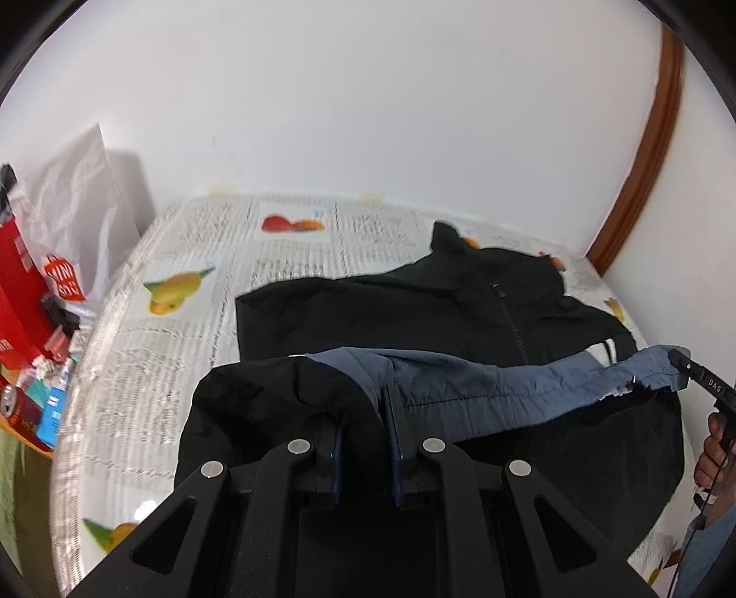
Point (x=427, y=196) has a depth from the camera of 42.8 cm.
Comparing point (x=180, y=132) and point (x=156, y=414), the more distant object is point (x=180, y=132).
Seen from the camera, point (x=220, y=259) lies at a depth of 27.2 cm.
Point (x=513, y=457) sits 17.4 cm from the camera.
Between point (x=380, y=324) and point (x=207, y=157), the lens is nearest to point (x=380, y=324).
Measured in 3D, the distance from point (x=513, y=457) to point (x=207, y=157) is 50.7 cm.
